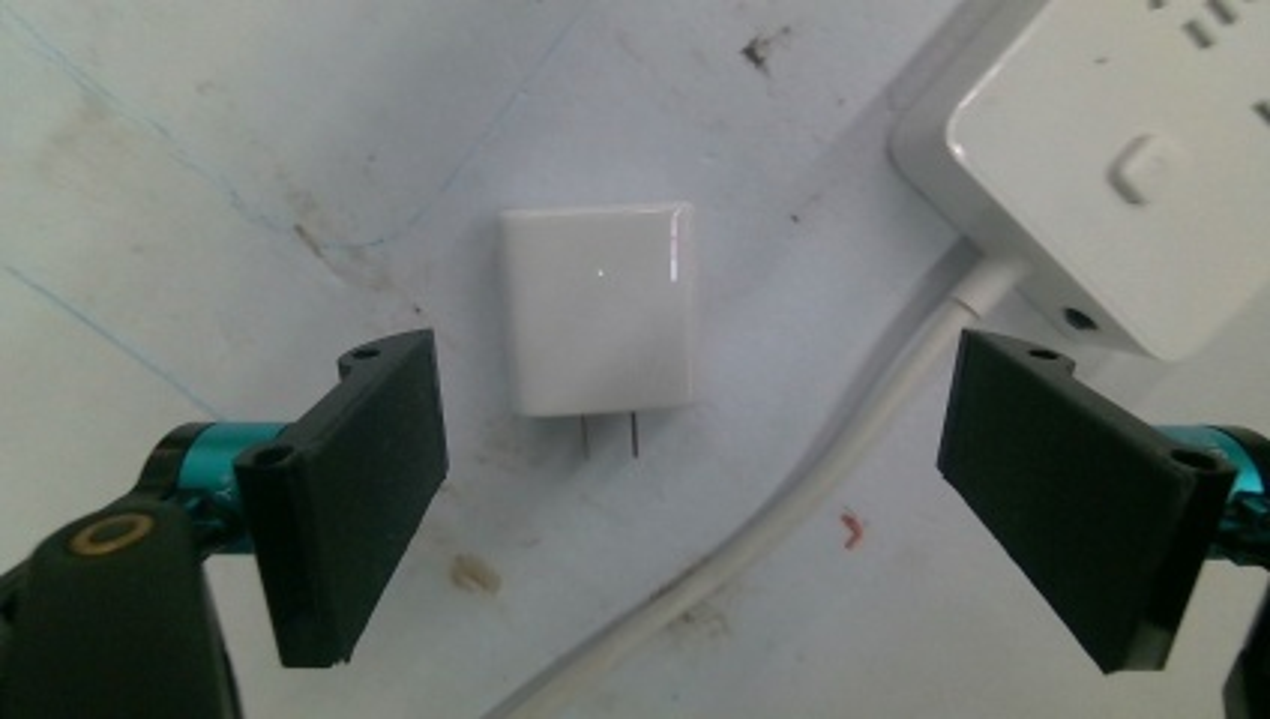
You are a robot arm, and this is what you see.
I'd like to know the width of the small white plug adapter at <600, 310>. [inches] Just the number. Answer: 1.7
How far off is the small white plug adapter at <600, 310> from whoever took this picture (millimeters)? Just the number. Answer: 149
